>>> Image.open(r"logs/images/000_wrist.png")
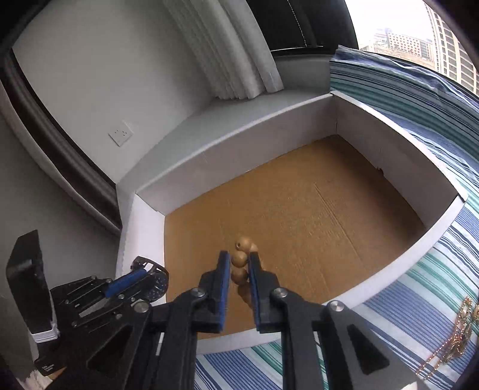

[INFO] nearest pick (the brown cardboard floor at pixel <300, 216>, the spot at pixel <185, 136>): the brown cardboard floor at pixel <300, 216>
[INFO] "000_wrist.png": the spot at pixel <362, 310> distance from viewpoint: 6.4 in
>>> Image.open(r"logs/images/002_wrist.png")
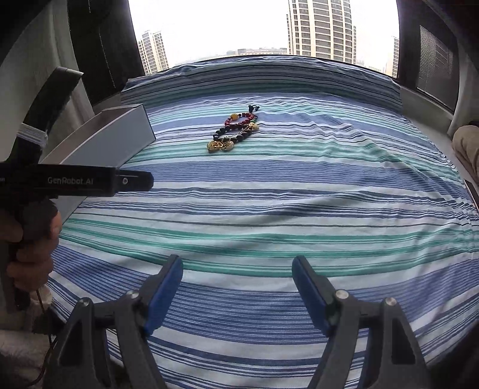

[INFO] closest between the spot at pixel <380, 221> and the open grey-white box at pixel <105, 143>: the spot at pixel <380, 221>
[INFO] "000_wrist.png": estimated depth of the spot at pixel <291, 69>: 20.0 in
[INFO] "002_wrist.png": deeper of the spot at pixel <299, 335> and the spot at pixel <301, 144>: the spot at pixel <301, 144>
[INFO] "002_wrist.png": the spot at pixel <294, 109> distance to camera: 16.2 in
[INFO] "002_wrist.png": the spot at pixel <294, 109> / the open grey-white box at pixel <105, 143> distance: 17.7 in
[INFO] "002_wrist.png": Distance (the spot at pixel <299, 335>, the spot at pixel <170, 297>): 4.6 in
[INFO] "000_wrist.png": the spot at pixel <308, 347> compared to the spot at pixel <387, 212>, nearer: the spot at pixel <308, 347>
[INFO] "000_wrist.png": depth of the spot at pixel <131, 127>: 26.1 in
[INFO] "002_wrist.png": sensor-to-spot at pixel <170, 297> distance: 3.5 in
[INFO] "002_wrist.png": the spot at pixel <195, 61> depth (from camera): 24.7 in
